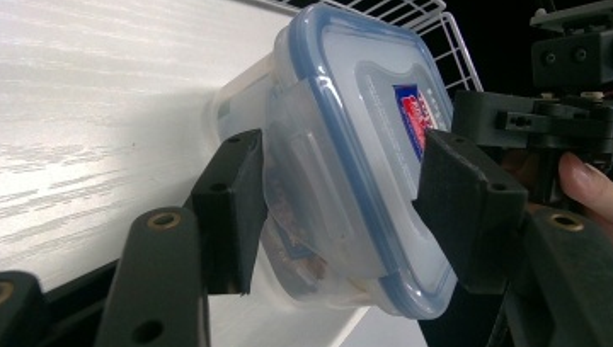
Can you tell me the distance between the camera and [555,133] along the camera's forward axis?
16.5cm

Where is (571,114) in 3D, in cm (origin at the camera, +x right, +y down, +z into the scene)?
(12.3, -2.7, 16.5)

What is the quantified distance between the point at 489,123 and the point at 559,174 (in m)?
0.080

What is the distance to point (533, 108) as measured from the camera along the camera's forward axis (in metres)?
0.166

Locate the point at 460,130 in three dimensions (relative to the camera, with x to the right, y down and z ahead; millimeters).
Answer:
(68, -19, 160)

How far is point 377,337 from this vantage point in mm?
514

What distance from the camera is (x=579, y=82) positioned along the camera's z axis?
210mm

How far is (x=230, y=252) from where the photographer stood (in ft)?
0.268

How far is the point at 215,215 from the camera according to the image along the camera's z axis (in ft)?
0.258

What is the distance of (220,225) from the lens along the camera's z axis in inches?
3.12

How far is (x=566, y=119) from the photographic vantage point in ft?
0.530

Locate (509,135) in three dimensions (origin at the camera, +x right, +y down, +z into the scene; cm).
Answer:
(9.2, -1.7, 16.4)

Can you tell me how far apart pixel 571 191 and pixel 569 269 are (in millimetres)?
181

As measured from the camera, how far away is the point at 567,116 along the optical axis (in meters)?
0.165

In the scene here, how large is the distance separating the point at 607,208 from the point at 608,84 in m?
0.071
